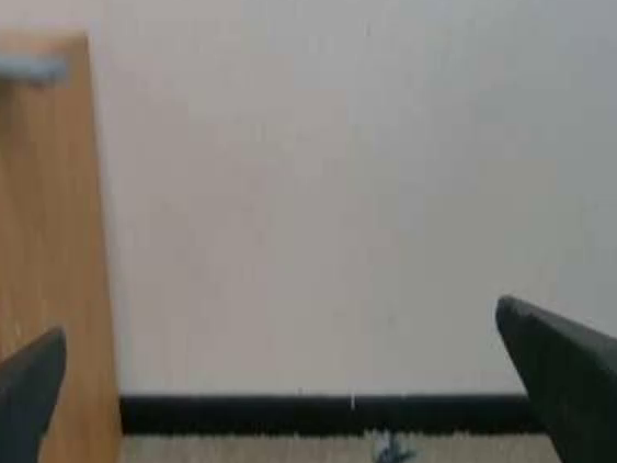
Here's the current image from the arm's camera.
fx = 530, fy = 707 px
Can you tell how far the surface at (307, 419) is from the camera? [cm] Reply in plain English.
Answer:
The surface at (307, 419) sits 84.4 cm from the camera.
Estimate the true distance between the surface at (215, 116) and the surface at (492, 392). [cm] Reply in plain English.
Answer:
The Euclidean distance from the surface at (215, 116) to the surface at (492, 392) measures 54.3 cm.
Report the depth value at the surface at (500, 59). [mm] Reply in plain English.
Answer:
In camera coordinates, the surface at (500, 59) has a depth of 728 mm.
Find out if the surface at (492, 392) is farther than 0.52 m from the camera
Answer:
Yes
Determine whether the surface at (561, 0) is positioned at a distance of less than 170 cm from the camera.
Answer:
Yes
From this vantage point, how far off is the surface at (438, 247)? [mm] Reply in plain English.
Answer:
Looking through the camera, the surface at (438, 247) is about 790 mm away.
